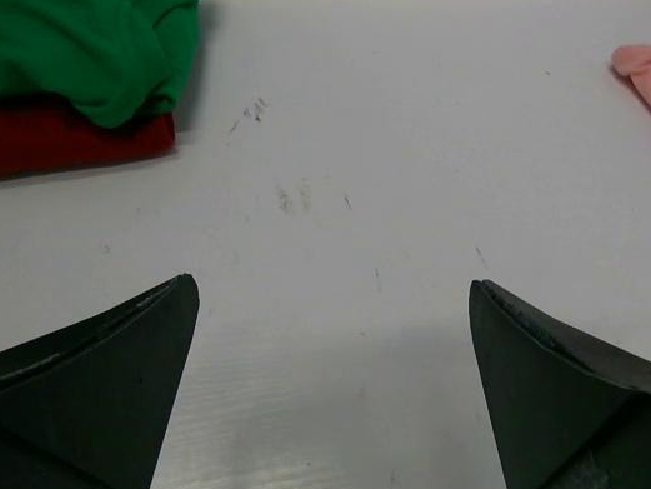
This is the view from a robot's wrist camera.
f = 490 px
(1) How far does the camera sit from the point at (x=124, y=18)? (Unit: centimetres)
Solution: 30 centimeters
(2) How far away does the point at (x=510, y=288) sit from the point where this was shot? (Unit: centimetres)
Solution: 27 centimeters
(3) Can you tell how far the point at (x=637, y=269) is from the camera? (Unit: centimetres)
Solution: 28 centimeters
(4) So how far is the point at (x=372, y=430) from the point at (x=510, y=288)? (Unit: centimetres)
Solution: 11 centimeters
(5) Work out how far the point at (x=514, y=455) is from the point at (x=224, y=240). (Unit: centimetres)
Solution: 21 centimeters
